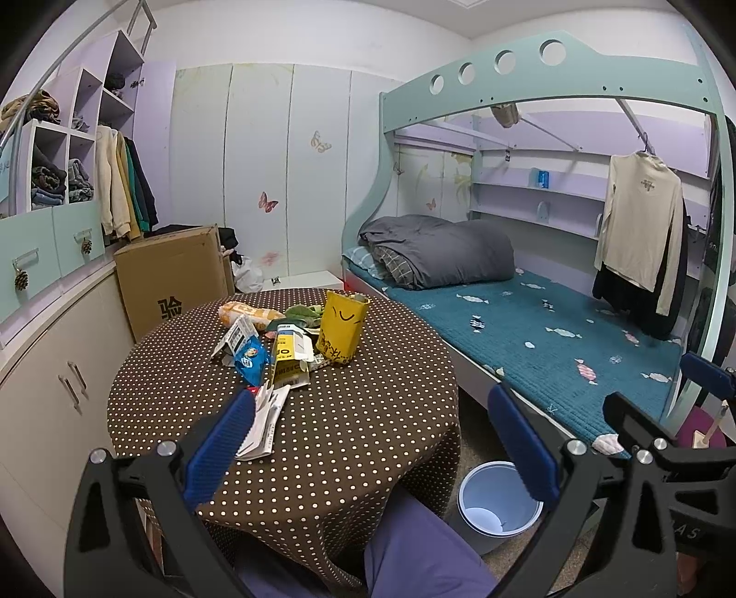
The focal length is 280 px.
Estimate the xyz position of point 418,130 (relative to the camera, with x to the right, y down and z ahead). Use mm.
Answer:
(342, -1265, 1724)

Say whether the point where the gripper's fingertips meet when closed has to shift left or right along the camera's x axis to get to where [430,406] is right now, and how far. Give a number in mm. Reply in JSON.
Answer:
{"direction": "right", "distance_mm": 70}

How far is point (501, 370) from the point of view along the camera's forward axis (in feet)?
2.660

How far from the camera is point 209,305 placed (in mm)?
584

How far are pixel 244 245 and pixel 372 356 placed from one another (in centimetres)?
150.2

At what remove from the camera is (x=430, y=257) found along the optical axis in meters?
1.432

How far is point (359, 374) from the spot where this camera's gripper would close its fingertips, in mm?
250

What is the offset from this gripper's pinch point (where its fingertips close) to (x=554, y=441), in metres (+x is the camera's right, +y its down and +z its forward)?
(0.056, 0.006, -0.064)

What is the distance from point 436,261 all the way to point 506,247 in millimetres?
552

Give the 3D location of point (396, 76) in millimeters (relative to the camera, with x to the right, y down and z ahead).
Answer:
(187, -1680, 1547)

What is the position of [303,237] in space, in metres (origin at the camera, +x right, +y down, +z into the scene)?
(-0.435, -0.452, 1.764)

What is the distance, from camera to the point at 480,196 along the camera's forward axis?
2.136 meters

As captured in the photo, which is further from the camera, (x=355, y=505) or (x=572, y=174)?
(x=572, y=174)

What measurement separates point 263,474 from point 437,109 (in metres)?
1.547

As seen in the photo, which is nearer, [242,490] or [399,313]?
[242,490]

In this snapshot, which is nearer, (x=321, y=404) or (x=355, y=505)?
(x=355, y=505)

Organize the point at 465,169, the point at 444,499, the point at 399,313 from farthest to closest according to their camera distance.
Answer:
the point at 465,169 → the point at 399,313 → the point at 444,499

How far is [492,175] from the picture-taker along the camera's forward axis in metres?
1.961

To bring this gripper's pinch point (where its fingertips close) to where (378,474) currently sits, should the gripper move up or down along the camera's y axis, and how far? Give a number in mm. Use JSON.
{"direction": "down", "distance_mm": 118}

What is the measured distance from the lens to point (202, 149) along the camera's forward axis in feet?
4.150

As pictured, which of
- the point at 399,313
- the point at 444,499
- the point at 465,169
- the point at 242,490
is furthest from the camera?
the point at 465,169

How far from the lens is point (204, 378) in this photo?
0.347 metres

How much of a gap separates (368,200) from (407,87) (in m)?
0.820

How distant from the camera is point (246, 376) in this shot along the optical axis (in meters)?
0.324

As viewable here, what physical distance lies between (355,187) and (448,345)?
1271 millimetres

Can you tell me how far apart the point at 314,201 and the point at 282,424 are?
1.654 metres

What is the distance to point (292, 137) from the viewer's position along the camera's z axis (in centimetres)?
147.9
